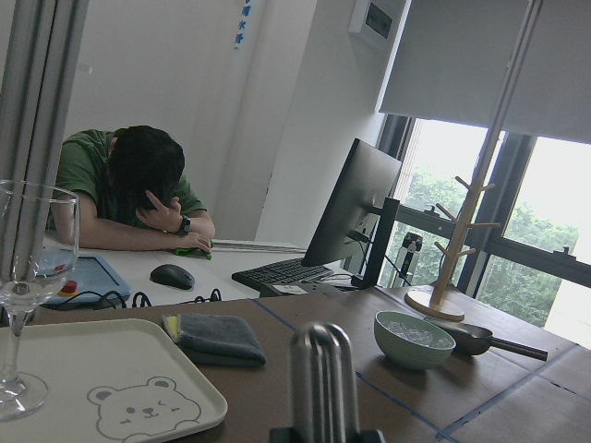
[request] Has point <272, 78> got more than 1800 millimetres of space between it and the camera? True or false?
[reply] true
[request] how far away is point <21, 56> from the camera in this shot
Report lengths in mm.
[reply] 448 millimetres
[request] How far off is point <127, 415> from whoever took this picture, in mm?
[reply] 412 millimetres
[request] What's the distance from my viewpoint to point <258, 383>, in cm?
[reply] 53.5 centimetres
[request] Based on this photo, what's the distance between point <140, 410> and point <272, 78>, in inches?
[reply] 90.1 inches
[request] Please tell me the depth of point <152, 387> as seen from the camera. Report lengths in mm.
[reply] 466 millimetres
